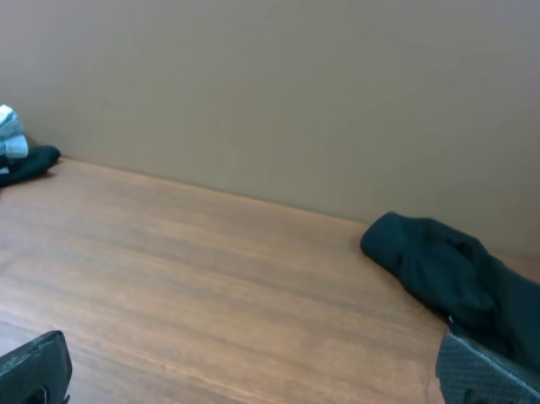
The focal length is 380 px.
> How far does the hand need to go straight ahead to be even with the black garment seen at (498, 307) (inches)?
9.0 in
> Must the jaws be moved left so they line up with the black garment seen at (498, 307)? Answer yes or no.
no
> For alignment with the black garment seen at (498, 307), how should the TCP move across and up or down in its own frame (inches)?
right 9.0 in, down 6.6 in
